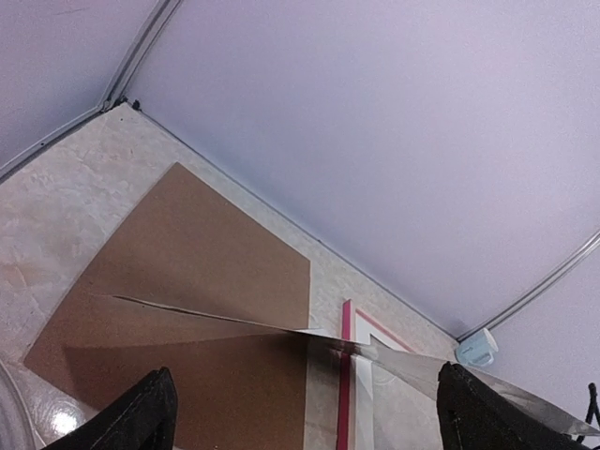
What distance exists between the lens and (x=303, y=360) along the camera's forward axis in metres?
0.430

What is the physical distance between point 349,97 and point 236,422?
540 millimetres

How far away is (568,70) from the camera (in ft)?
1.648

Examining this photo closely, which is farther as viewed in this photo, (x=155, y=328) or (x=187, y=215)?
(x=187, y=215)

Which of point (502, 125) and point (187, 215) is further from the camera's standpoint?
point (502, 125)

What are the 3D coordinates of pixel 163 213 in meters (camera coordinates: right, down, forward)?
(-0.189, -0.017, 0.431)

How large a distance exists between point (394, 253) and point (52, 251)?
69.2 cm

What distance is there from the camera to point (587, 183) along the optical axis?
0.655 metres

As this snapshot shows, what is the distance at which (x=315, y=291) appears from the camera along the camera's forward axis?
22.66 inches

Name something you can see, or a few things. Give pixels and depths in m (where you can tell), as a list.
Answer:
- sheet (506, 395)
- backing board (207, 244): 0.458 m

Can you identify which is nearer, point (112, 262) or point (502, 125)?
point (112, 262)

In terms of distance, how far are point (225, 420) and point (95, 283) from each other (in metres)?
0.193

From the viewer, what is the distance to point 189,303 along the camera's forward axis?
367mm

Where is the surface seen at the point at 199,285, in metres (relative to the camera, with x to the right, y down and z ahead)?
(-0.127, 0.075, 0.396)

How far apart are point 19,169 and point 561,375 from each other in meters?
1.215

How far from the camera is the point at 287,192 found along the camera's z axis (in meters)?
0.682

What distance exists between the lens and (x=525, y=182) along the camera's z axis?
0.663 metres

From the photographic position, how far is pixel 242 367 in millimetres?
356
